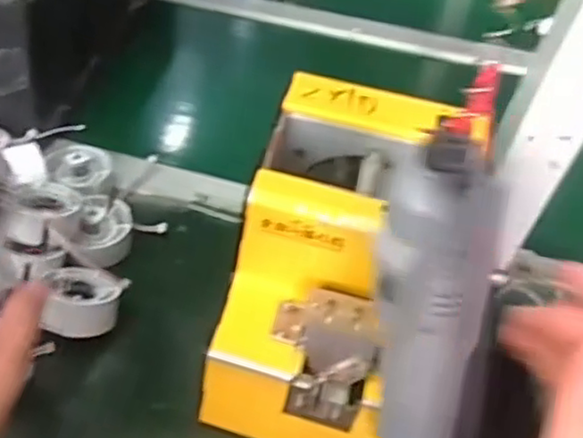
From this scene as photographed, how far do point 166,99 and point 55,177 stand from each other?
0.41 metres

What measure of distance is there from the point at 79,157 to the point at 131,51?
322 millimetres

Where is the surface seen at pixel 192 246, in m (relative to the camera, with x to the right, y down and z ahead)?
(-0.076, 0.020, 0.497)

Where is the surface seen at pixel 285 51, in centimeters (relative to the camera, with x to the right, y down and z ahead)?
(-1.3, -25.3, 100.3)

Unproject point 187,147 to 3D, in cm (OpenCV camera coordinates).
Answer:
(-15.3, -10.4, 95.5)

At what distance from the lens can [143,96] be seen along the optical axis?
0.86 meters

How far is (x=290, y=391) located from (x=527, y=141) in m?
0.22

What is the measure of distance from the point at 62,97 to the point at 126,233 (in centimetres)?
17.1

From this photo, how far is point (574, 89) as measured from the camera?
42.0 centimetres

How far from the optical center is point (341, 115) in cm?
41.6

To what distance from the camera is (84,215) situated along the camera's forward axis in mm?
470

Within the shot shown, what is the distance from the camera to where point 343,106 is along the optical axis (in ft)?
1.37

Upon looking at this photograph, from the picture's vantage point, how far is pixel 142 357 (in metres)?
0.44

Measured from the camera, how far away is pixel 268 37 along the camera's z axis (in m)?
0.98

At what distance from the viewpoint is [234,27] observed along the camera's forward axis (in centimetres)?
93.2

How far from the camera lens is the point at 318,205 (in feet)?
1.15
